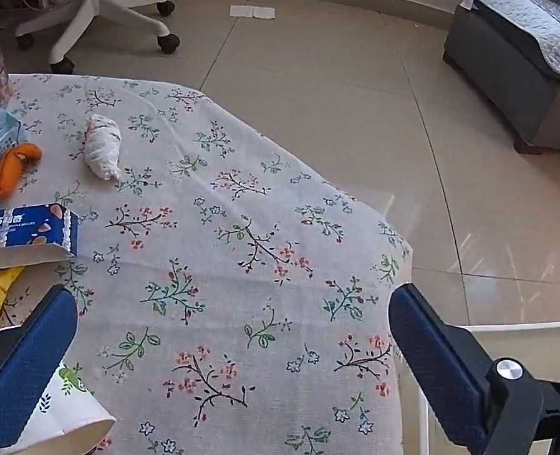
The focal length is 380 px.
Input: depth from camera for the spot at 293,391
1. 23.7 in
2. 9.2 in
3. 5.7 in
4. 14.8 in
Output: 2
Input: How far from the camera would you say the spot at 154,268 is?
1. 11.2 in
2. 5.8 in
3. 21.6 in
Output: 1
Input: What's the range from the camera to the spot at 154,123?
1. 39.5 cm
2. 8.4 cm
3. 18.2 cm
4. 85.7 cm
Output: 1
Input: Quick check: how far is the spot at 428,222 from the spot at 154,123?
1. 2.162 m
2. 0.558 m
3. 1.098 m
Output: 2
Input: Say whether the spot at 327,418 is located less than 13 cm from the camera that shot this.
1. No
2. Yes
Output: 1
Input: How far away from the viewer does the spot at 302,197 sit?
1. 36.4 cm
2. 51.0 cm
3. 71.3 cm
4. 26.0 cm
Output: 1
